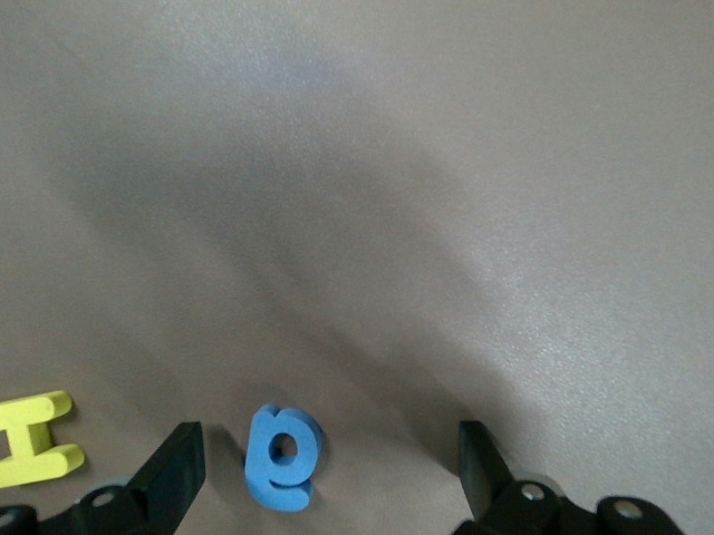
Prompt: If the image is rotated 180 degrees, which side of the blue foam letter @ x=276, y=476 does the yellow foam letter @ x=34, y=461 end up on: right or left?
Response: right

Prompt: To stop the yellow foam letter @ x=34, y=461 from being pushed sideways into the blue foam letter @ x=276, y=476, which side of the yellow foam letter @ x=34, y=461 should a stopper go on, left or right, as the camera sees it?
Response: right

